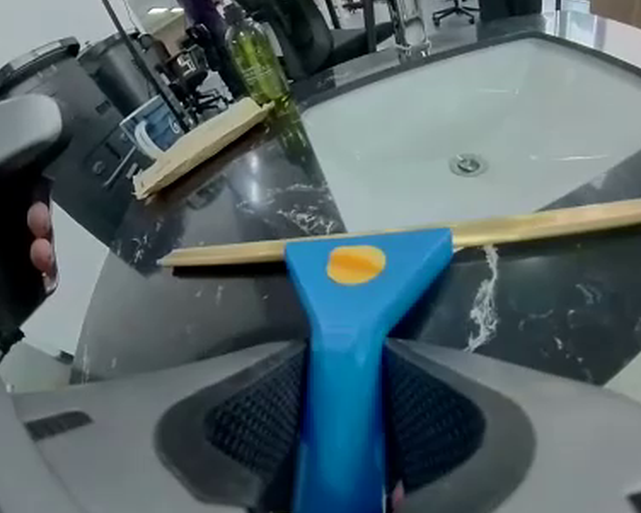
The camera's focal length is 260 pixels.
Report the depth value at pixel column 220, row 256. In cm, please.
17.6cm

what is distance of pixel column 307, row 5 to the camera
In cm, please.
67.6cm

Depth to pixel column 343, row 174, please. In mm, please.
204mm

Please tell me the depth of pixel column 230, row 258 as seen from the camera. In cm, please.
17.1cm

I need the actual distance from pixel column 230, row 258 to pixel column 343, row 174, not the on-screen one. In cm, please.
11.0cm

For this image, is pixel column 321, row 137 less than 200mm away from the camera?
no

